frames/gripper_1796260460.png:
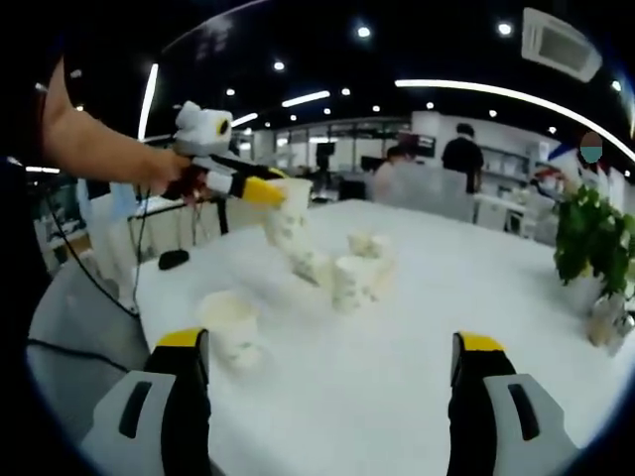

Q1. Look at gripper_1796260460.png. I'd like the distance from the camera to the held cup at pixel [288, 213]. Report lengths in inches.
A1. Approx. 10.3 inches

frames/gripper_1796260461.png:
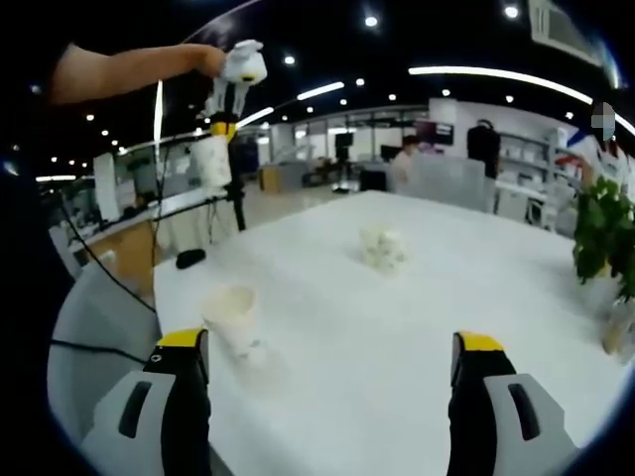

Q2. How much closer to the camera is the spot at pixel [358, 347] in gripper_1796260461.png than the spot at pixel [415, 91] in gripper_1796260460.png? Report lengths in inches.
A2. 127.0 inches

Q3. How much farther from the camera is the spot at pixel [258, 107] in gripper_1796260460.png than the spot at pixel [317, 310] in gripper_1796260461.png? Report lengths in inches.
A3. 165.1 inches

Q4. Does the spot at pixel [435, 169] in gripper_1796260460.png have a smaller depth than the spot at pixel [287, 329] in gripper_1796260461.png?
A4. No

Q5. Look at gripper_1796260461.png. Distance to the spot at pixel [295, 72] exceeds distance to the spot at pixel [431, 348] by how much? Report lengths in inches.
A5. Approx. 115.2 inches

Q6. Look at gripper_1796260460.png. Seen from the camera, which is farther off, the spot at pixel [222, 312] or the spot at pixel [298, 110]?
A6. The spot at pixel [298, 110]

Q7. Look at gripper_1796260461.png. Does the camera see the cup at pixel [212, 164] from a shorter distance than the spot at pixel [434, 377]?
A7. No

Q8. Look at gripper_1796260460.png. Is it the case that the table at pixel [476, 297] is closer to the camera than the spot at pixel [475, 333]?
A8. No

